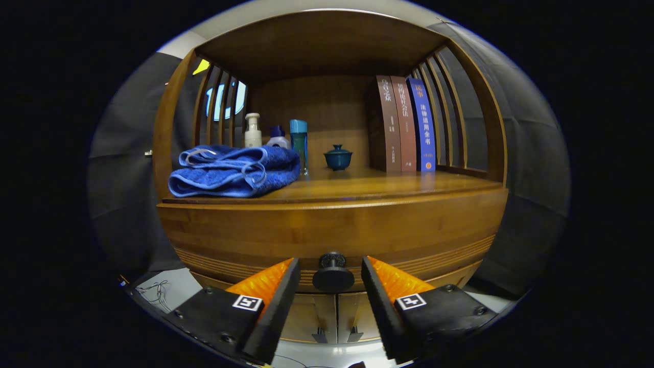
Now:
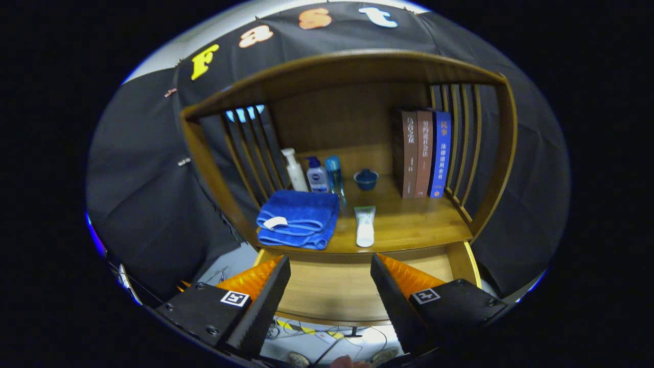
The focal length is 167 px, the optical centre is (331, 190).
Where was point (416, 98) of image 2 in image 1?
hidden
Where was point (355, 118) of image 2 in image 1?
[330, 102]
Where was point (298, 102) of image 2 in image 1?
[277, 86]
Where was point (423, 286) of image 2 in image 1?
on the gripper
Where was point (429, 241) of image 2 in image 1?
[451, 189]
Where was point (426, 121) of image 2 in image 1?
[400, 84]
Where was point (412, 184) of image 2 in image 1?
[396, 150]
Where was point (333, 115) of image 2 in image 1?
[308, 98]
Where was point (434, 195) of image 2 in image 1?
[426, 168]
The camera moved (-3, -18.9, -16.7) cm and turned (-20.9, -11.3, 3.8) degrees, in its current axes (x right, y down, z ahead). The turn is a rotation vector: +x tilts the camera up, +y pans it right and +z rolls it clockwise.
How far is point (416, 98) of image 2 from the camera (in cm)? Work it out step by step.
In image 1: hidden, so can't triangulate
Estimated depth ≈ 38.8 cm
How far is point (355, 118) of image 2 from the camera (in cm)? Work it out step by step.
In image 1: (330, 102)
Lens distortion: too large to triangulate
Estimated depth ≈ 46.1 cm
